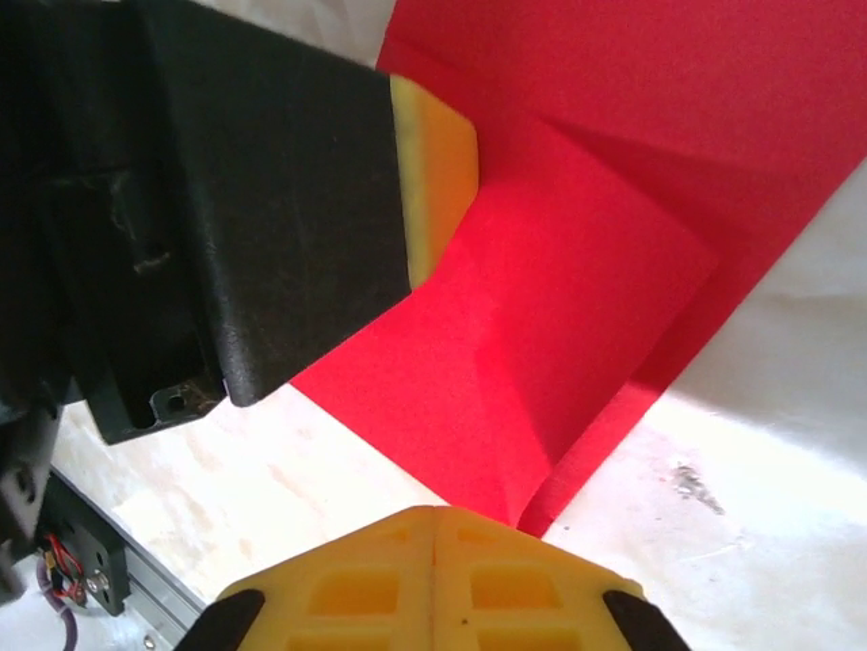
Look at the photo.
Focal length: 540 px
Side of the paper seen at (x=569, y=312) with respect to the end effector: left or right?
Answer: Right.
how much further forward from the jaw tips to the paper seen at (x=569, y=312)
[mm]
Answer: 40 millimetres.
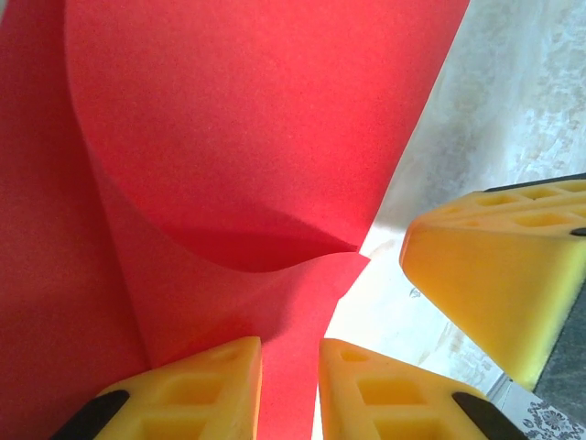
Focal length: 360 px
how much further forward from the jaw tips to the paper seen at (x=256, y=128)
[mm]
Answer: 5 millimetres.
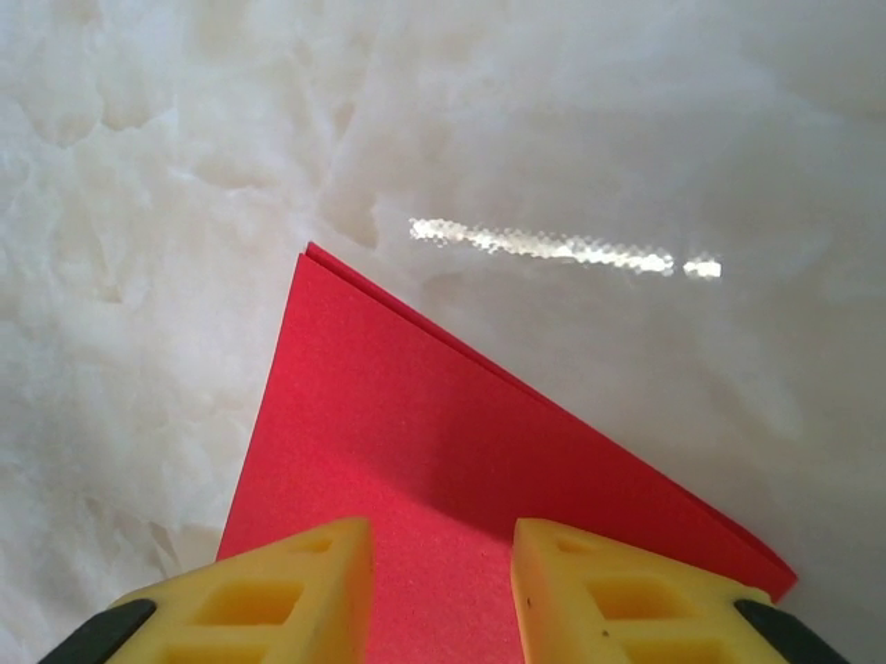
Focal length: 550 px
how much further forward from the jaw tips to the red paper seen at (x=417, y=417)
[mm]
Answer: 14 millimetres.
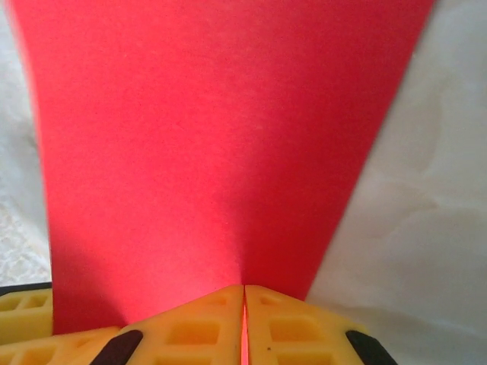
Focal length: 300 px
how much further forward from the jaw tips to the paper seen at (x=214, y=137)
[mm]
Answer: 5 millimetres.
